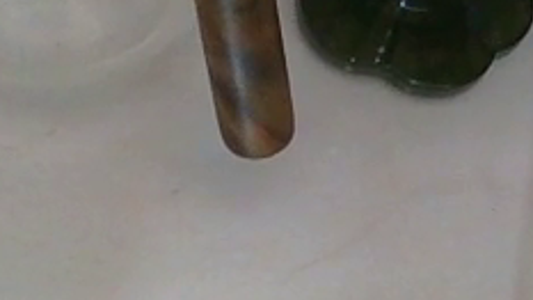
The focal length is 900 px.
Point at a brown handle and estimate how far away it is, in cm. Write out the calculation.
Location: (248, 74)
Edge pixels: (210, 66), (282, 54)
Apparent size = √((282 − 210)² + (66 − 54)²) = 73 px
Physical size ≈ 1.9 cm
Distance from the camera = focal length × physical size ÷ apparent size = 900 × 1.9 ÷ 73 = 23.4 cm
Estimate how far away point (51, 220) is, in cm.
26.7
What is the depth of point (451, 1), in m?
0.33
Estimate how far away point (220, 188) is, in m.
0.29
